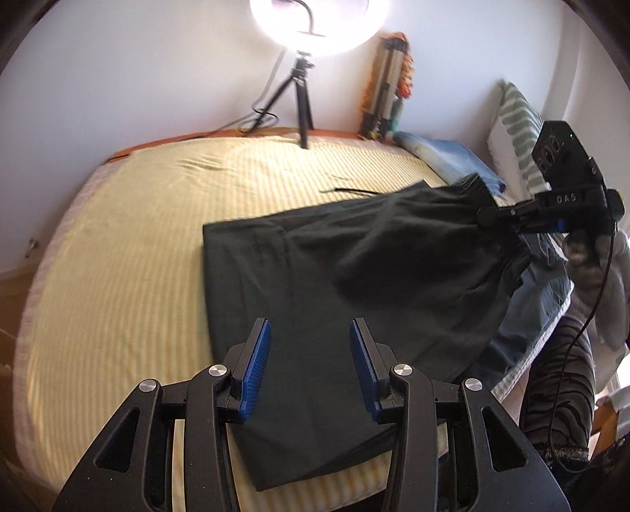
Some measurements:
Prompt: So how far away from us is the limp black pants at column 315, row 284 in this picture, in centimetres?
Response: 21.4cm.

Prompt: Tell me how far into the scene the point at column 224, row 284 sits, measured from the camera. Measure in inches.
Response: 7.7in.

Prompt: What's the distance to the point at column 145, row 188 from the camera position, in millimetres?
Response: 285mm.

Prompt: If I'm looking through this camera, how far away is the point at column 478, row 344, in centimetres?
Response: 15.7cm.

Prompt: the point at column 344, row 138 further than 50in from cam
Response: No.

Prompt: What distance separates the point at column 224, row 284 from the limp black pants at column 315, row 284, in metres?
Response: 0.079m.

